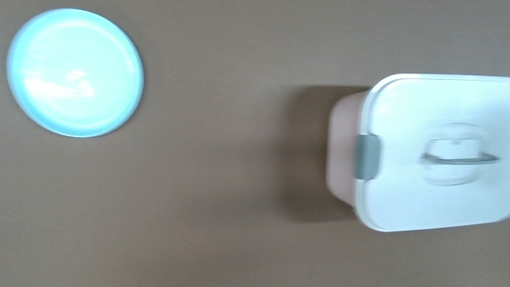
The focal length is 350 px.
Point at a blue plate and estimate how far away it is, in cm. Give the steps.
Pixel: (74, 70)
Opposite edges: (7, 73), (142, 73)
Apparent size = 142 − 7 = 135 px
Physical size ≈ 19.1 cm
Distance from the camera = focal length × physical size / apparent size = 350 × 19.1 / 135 = 49.5 cm
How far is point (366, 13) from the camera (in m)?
0.624
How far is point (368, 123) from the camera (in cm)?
49.6
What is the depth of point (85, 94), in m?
0.538
